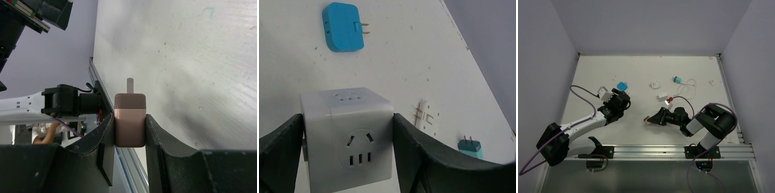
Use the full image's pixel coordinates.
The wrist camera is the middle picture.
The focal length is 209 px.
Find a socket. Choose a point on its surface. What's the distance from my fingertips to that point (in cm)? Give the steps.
Where the fingertips would meet: pixel (349, 119), depth ~ 14.8 cm
Socket: pixel (347, 140), depth ~ 12.9 cm
Ahead = object depth - fingertip depth = 12.9 - 14.8 = -1.9 cm
Right of the fingertips ~ 0.0 cm
Down from the fingertips ~ 0.9 cm
Total distance = sqrt(ahead**2 + right**2 + down**2) = sqrt((-1.9)**2 + 0.0**2 + 0.9**2) = 2.1 cm
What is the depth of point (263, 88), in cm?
22.3
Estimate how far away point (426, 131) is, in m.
0.374
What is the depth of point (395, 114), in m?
0.143
